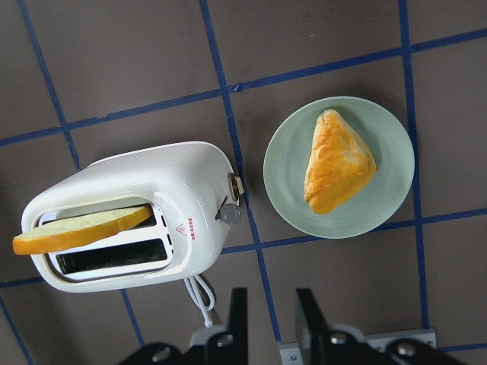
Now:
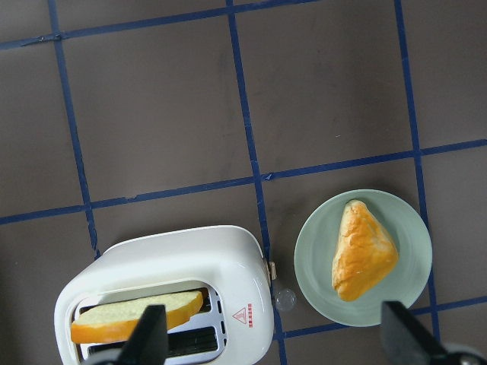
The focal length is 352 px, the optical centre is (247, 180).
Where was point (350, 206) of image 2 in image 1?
[322, 116]
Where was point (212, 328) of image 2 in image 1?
[160, 240]
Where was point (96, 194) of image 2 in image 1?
[70, 115]
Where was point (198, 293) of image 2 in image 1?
[141, 209]
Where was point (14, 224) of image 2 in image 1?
[5, 147]
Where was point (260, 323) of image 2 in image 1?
[203, 236]
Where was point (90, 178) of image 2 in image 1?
[61, 99]
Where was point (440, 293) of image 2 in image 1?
[426, 206]
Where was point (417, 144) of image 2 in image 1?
[407, 39]
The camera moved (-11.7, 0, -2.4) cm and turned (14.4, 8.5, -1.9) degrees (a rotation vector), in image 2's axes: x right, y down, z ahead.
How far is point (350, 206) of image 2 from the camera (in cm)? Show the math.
In image 1: (322, 116)
Lens distortion: small
Corrected for the turn = (322, 116) rotated by (-14.4, -8.5, 1.9) degrees = (268, 207)
Parallax in x = 268 - 350 = -82 px
Pixels from centre = 268 - 247 = 21 px
Depth = (focal length * move right - pixels from centre * move ahead) / parallax = (352 * (-11.7) - 21 * (-2.4)) / (-82) = (-4118.4 - (-50.4)) / (-82) = -4068 / (-82) = 49.6 cm
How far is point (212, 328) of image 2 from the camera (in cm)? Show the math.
In image 1: (160, 240)
Lens distortion: small
Corrected for the turn = (160, 240) rotated by (-14.4, -8.5, 1.9) degrees = (88, 339)
Parallax in x = 88 - 212 = -124 px
Pixels from centre = 88 - 247 = -159 px
Depth = (focal length * move right - pixels from centre * move ahead) / parallax = (352 * (-11.7) - (-159) * (-2.4)) / (-124) = (-4118.4 - 381.6) / (-124) = -4500 / (-124) = 36.3 cm
